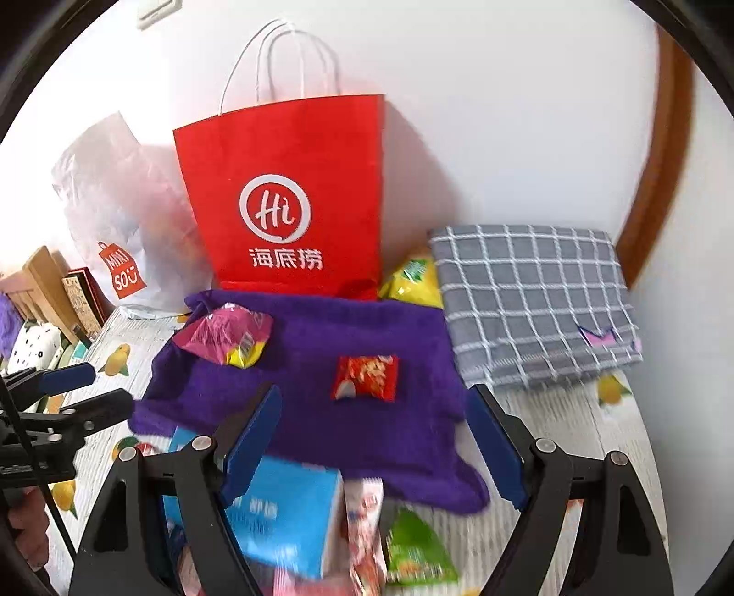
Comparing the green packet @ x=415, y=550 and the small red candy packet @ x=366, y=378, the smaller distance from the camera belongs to the green packet.
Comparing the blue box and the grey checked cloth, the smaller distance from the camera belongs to the blue box.
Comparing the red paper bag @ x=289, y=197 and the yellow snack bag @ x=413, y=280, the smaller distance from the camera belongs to the red paper bag.
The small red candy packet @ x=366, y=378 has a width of 0.041 meters.
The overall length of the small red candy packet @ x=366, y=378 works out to 0.064 meters.
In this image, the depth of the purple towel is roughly 0.270 meters.
